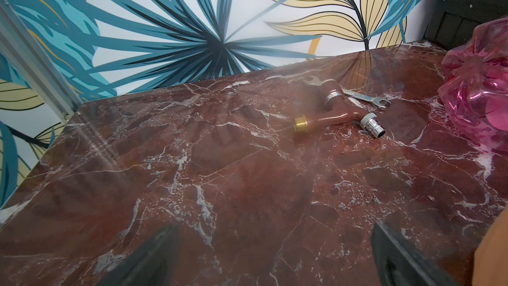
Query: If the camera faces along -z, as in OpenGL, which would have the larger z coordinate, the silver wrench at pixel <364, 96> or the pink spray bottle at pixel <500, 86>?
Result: the pink spray bottle
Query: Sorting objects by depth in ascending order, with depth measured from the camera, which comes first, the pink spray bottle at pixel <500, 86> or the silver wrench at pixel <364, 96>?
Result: the pink spray bottle
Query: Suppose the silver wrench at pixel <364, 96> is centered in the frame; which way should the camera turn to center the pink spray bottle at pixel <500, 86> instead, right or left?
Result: right
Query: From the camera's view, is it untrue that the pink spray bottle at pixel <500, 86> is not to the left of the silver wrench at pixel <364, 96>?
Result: no
